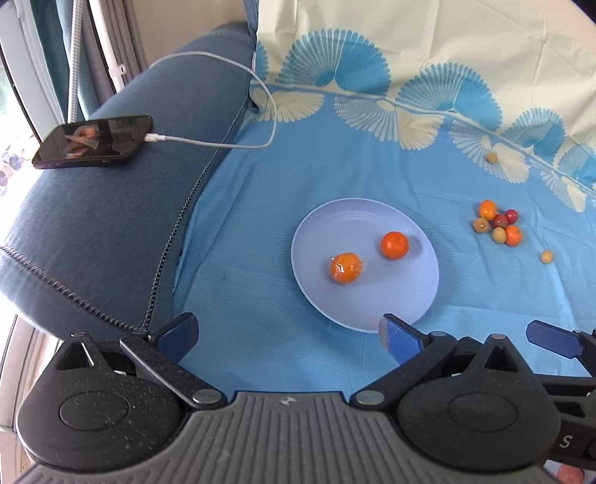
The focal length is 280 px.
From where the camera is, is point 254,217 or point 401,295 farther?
point 254,217

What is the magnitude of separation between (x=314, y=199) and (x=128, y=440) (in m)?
0.391

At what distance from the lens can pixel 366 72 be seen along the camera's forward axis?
1.689 ft

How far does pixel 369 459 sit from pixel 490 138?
0.736 metres

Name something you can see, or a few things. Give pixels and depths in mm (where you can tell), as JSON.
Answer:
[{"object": "white charging cable", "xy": [223, 145]}, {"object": "bare orange", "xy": [393, 245], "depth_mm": 345}, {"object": "phone", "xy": [93, 142], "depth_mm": 230}, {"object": "pale blue plate", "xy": [372, 309], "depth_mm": 316}, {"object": "backrest", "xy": [409, 44], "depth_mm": 444}]

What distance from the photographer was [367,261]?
1.156 ft

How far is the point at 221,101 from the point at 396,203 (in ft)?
1.082

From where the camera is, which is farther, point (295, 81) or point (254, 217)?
point (295, 81)

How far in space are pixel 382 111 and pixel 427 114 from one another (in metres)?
0.113

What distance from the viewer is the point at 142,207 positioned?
258 millimetres

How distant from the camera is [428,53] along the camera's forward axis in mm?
445

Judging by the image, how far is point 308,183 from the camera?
0.428m

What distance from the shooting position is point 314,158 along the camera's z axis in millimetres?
462

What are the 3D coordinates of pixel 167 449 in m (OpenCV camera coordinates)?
(-0.024, 0.039, 0.040)

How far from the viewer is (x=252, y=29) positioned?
19.63 inches

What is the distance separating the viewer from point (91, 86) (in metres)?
0.522

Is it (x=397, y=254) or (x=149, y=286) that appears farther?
(x=397, y=254)

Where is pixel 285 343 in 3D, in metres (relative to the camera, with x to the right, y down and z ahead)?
(-0.006, 0.104, 0.294)
